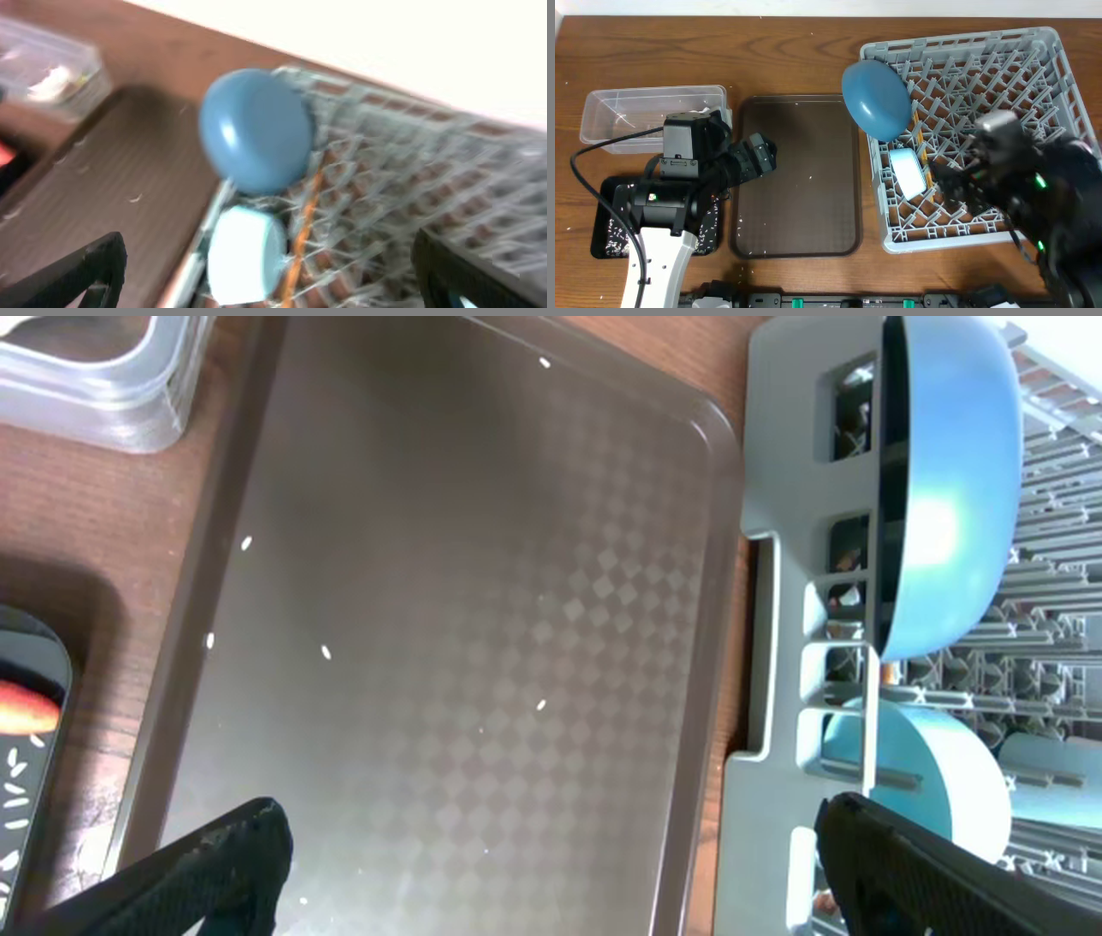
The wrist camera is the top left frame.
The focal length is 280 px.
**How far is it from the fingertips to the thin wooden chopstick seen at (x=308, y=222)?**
35.0 centimeters from the fingertips.

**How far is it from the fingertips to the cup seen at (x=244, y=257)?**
21.4 centimeters from the fingertips.

